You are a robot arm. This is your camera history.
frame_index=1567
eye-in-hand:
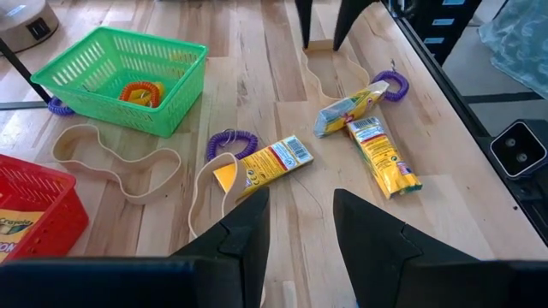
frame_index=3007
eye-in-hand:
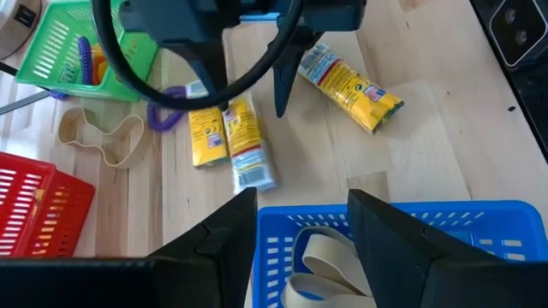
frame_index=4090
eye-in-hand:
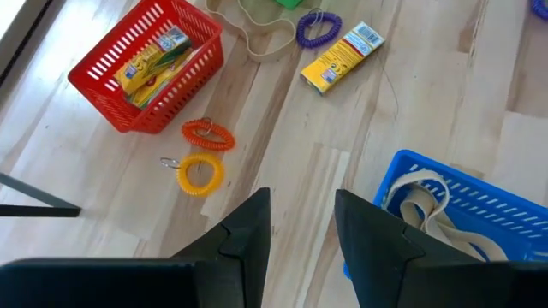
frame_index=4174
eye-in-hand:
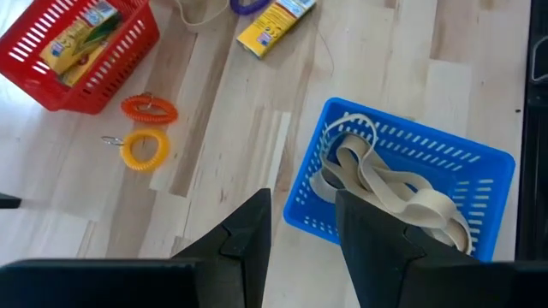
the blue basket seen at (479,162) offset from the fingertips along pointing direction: 118 mm.
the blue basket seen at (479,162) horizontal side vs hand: Right.
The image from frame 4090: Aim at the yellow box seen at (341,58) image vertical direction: Up.
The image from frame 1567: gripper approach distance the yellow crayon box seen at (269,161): 163 mm.
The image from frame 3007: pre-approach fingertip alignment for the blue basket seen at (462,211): Right by 92 mm; down by 25 mm.
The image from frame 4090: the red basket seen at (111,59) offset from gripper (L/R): Left by 209 mm.
